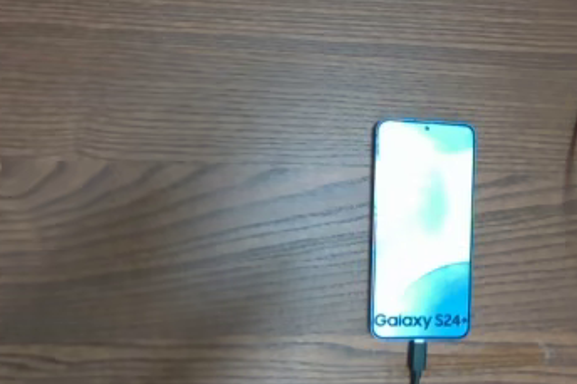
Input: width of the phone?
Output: 74 millimetres
